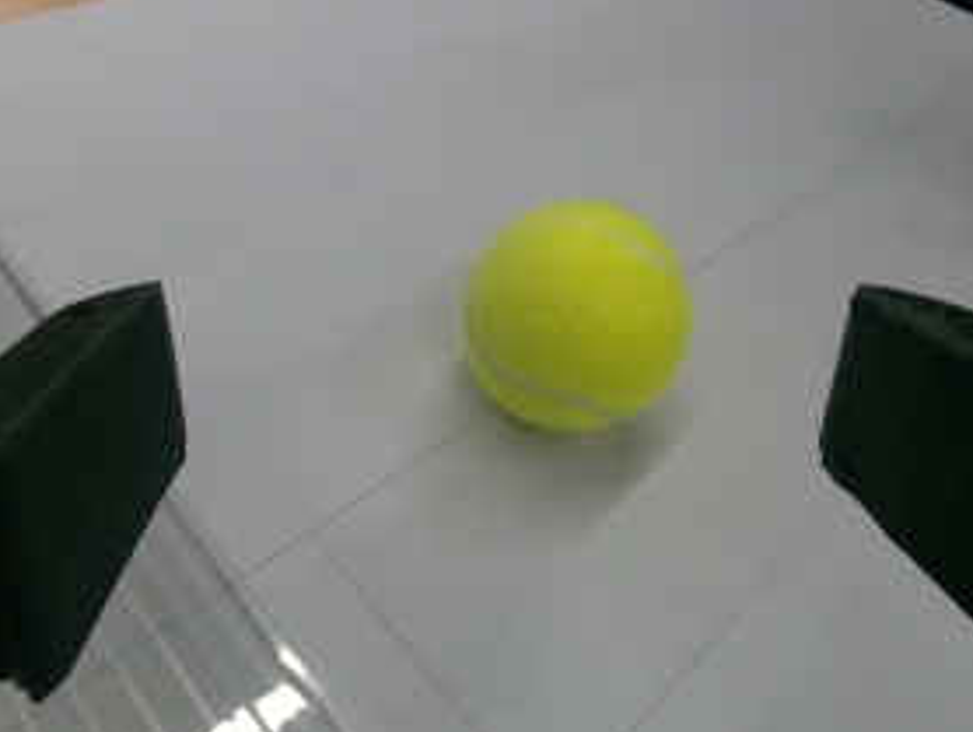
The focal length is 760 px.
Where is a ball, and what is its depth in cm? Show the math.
Position in the image: (575, 316)
Edges: (463, 315), (691, 315)
Size in pixels = 691 − 463 = 228 px
Physical size ≈ 6.3 cm
Depth = focal length × physical size / size in pixels = 760 × 6.3 / 228 = 21.0 cm
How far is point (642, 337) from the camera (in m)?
0.200
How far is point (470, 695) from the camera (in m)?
0.185
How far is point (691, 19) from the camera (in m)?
0.440
